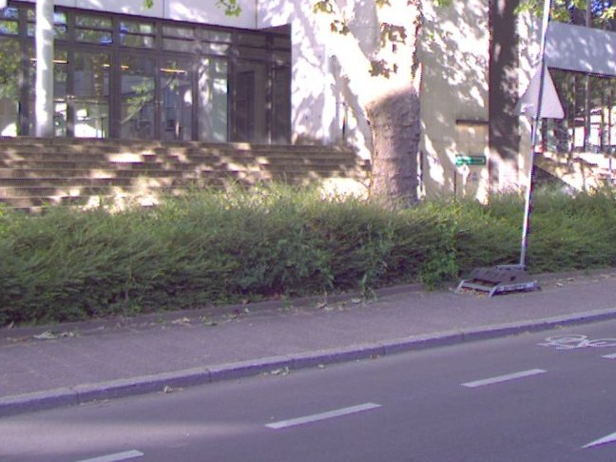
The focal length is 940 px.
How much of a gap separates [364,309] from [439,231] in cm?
228

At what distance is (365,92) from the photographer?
1285 cm

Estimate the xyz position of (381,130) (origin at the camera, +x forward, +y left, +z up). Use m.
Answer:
(12.81, -1.00, 1.32)

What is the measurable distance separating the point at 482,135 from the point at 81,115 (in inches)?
441

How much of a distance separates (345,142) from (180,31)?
8.08 meters

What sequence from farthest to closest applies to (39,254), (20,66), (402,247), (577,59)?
(577,59) > (20,66) > (402,247) > (39,254)

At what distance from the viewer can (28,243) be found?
392 inches

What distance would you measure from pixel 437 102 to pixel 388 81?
11507 mm

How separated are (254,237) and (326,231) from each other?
1.20 meters

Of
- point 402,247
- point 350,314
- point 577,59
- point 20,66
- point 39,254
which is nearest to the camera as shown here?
point 39,254

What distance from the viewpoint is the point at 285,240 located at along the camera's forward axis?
10.7 m

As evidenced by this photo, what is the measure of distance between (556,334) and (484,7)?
1668 centimetres

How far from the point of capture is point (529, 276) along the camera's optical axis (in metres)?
12.6

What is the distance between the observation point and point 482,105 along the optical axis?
25107 mm

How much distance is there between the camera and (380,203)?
1177 centimetres

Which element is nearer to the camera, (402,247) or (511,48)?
(402,247)

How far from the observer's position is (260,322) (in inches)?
376

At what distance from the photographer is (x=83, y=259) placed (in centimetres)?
932

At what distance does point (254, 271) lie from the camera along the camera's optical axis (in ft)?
34.3

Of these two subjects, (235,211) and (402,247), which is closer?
(235,211)

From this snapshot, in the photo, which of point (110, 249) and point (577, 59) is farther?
point (577, 59)

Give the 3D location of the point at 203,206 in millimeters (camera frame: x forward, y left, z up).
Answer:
(11137, 1236, 283)

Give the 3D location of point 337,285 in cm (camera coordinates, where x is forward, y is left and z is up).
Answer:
(1129, -36, -61)
